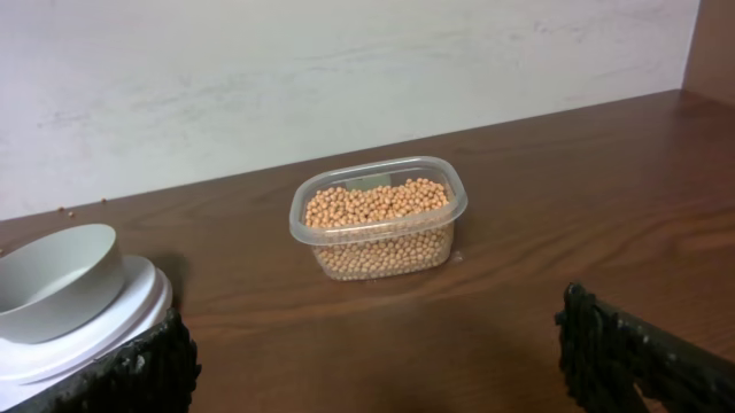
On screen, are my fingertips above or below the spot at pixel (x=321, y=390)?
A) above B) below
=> A
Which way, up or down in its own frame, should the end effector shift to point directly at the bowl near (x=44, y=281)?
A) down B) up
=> A
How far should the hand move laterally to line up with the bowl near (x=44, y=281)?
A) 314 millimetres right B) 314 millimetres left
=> B
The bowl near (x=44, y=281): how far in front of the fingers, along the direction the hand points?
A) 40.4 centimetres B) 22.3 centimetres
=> B
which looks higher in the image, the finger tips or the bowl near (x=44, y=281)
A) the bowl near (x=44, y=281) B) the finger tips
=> A
